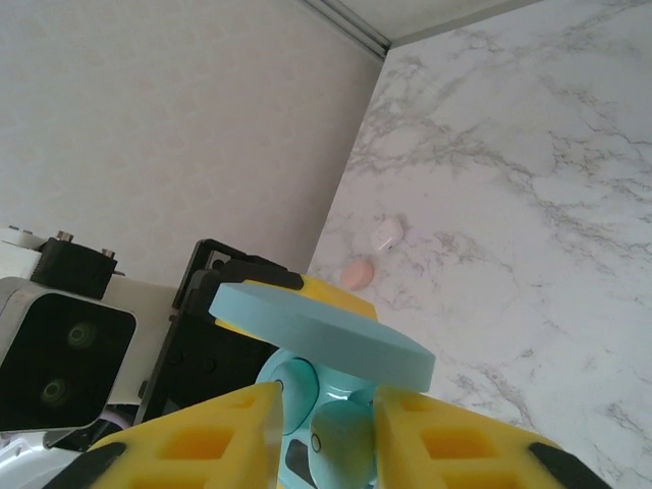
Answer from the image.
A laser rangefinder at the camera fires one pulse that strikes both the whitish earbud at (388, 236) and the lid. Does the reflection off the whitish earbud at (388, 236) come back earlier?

No

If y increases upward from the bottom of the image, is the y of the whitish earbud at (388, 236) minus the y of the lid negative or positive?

Positive

